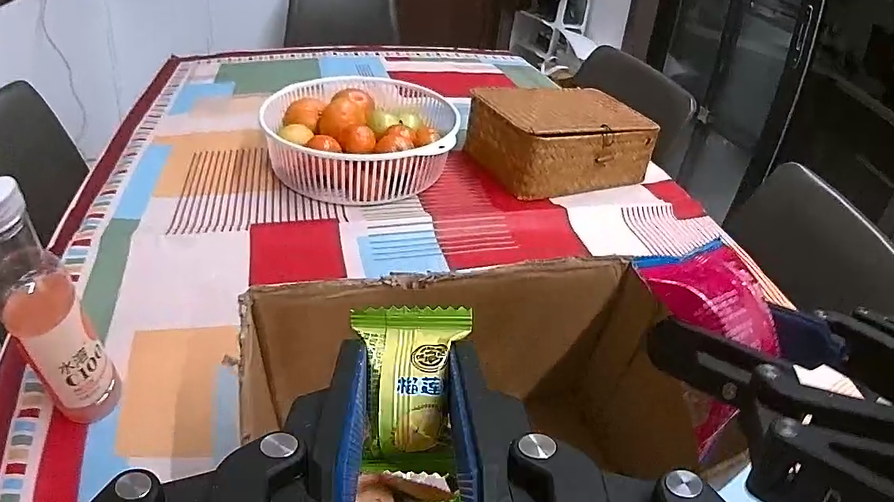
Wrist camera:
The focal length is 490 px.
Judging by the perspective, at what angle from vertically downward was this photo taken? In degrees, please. 52°.
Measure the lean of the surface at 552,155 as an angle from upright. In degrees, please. 3°.
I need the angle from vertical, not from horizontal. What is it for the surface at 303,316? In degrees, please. 3°.
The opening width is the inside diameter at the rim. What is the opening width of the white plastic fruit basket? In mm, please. 251 mm.
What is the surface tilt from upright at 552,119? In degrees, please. 89°.
